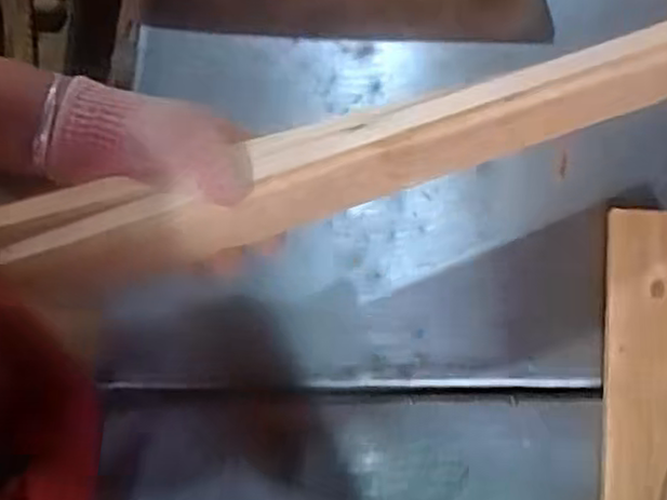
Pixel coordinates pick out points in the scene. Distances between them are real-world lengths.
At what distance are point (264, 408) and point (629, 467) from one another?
0.278m

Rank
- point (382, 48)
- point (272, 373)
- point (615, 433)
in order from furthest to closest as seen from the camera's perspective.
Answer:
point (382, 48)
point (272, 373)
point (615, 433)

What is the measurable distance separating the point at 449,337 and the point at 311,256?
0.132 m

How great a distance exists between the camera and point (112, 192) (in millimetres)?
483

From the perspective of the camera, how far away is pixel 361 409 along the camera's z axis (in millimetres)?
577

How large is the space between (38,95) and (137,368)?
23.2 centimetres

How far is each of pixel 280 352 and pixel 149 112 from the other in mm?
222

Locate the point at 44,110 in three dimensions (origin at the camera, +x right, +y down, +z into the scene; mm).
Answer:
(-178, -87, 480)

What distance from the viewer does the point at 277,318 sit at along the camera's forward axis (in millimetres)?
608

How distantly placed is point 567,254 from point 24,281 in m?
0.397

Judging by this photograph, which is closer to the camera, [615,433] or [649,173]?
[615,433]

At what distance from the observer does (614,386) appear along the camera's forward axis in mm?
543

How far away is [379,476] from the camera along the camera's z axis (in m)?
0.559

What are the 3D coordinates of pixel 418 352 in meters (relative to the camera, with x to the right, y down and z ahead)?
(0.069, 0.082, 0.591)

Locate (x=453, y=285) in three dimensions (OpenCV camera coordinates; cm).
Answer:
(9.9, 2.9, 60.2)

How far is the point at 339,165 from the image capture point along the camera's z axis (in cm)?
48.2

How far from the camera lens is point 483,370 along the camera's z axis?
0.581 m

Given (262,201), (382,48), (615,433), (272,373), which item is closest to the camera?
(262,201)

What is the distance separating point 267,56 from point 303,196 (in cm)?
23.8

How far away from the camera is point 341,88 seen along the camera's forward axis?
0.670 m

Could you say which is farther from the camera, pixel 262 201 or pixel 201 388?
pixel 201 388

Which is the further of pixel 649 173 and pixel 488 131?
pixel 649 173

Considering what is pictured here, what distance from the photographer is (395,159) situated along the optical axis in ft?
1.607
